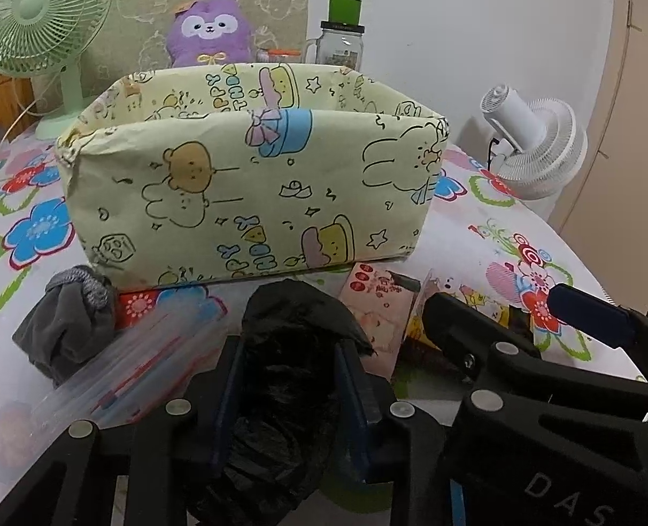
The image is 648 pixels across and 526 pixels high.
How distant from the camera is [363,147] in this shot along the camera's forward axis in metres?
0.15

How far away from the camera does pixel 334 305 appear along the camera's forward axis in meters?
0.12

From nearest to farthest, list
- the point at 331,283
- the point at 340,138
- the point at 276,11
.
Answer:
the point at 340,138
the point at 331,283
the point at 276,11

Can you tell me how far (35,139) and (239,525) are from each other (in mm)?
565

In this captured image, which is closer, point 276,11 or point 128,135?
point 128,135

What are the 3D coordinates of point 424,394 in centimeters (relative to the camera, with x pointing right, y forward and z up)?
(5.0, 14.8, -6.4)

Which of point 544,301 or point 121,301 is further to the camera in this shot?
point 544,301

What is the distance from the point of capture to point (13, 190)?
0.23 m

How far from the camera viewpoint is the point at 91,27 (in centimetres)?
26.0

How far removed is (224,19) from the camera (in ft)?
1.32

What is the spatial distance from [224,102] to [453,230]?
216 mm

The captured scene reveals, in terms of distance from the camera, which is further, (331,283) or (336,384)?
(331,283)

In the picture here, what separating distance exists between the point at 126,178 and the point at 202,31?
1.421 ft

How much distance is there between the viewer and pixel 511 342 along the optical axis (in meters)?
0.08

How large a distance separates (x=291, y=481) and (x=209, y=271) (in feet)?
0.40

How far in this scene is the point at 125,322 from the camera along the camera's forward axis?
151 millimetres

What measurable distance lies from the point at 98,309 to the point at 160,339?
0.03 metres

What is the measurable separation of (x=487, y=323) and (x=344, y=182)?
97mm

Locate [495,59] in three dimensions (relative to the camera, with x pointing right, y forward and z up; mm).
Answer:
(463, 647, 519)

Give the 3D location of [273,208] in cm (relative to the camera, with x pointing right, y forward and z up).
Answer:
(-2.4, 15.6, 2.6)

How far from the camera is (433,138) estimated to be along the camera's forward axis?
160 millimetres

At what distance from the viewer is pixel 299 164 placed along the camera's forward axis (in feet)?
0.47

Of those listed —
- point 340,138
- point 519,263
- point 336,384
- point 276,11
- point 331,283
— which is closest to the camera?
point 336,384
